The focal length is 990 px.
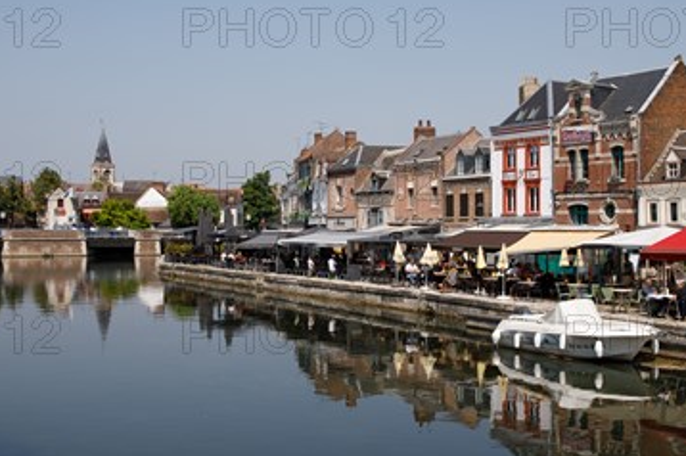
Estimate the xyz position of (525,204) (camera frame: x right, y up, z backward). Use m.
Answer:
(9.66, 1.26, -51.82)

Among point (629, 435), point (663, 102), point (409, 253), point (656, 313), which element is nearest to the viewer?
point (629, 435)

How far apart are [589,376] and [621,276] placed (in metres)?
13.2

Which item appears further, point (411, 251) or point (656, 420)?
point (411, 251)

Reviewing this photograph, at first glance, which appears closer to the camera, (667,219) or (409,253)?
(667,219)

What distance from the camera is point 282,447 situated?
20238 mm

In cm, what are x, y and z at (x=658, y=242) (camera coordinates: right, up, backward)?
(1059, -48, -3288)

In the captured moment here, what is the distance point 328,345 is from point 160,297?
25183mm

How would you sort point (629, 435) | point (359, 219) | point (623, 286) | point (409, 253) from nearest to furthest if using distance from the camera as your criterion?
point (629, 435), point (623, 286), point (409, 253), point (359, 219)

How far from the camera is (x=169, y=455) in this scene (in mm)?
19564

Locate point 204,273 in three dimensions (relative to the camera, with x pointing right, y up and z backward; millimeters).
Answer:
(-9695, -3152, -69277)

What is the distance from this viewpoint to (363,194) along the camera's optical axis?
69.5 metres

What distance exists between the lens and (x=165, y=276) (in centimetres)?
7626

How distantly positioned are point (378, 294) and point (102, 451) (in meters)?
27.6

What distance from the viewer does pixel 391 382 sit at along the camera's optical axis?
93.1ft

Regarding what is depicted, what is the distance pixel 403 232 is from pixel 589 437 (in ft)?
108

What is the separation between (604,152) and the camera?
46.8 metres

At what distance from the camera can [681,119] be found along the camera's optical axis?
46.2 metres

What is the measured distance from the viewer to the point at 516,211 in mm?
52490

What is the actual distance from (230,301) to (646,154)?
80.3 feet

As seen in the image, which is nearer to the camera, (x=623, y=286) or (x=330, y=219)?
(x=623, y=286)

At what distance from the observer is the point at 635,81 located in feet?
157

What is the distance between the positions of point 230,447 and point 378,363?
12385 mm
